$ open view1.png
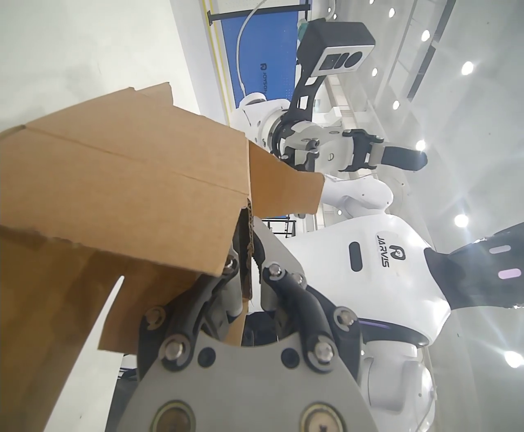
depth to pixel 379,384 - 34cm
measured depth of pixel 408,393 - 31cm
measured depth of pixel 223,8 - 215cm
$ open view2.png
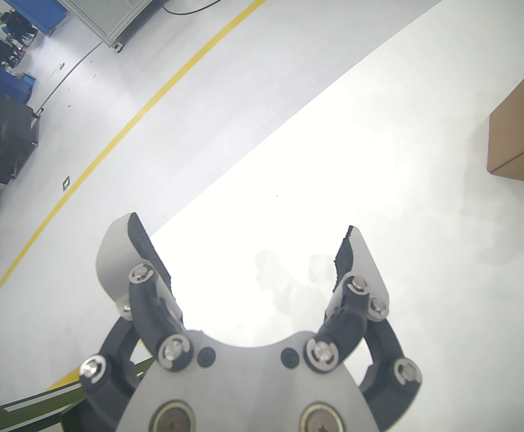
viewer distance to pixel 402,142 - 24cm
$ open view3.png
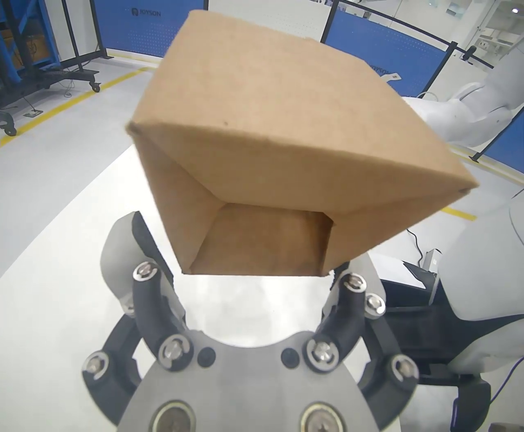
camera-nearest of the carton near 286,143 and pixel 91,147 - The carton near 286,143
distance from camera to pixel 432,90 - 234cm
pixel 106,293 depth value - 27cm
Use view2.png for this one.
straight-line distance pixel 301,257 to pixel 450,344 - 18cm
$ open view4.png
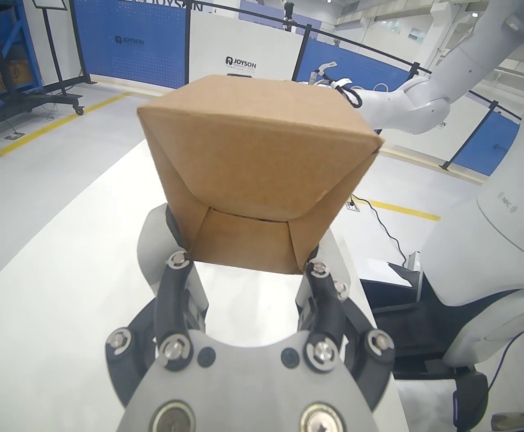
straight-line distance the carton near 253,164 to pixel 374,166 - 302cm
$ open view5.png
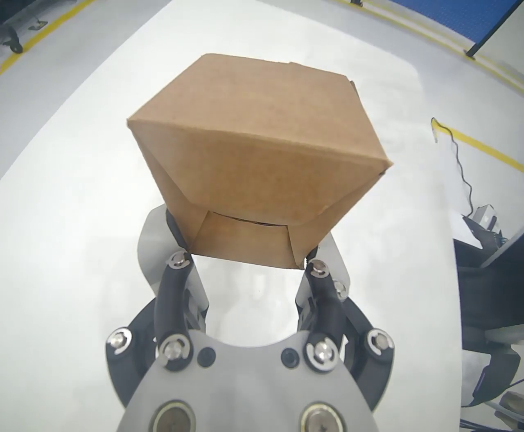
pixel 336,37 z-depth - 43cm
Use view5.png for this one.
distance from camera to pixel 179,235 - 10cm
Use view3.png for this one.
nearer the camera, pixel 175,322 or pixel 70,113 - Pixel 175,322
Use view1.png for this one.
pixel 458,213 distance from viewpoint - 335cm
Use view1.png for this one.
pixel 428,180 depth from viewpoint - 392cm
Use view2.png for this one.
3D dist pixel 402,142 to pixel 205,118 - 124cm
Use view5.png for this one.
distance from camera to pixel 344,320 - 7cm
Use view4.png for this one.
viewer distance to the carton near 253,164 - 7cm
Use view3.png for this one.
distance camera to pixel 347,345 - 6cm
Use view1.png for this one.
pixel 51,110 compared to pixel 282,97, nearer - Pixel 51,110
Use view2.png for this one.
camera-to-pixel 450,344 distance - 18cm
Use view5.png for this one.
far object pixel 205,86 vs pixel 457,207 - Pixel 457,207
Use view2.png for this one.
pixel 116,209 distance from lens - 135cm
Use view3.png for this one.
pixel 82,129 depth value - 148cm
